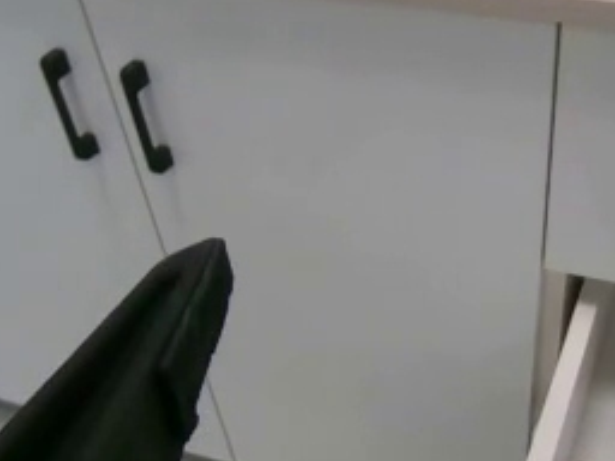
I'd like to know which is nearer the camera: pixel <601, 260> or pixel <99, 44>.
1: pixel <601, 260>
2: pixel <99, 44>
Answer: 1
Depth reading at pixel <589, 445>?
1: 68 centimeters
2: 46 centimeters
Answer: 1
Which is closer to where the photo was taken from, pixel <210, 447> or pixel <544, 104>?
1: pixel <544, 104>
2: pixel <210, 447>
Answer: 1
